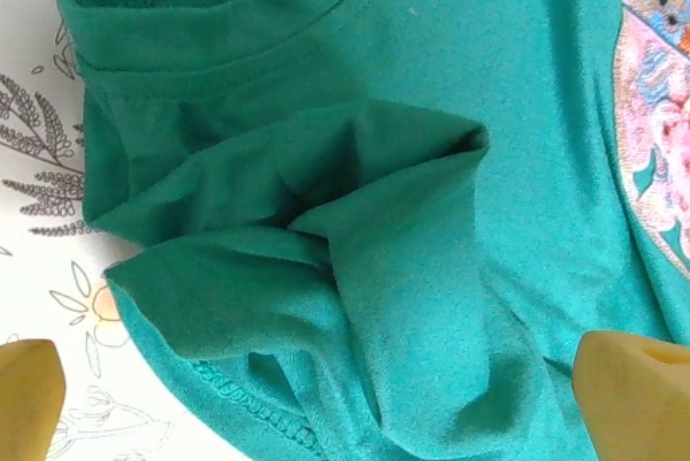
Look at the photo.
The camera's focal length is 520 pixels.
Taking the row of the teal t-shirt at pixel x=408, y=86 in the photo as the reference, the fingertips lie below it.
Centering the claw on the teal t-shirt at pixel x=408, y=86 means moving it 2.9 centimetres right and 2.3 centimetres up.
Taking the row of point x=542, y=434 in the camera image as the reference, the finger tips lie above it.
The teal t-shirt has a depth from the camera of 16.4 centimetres.
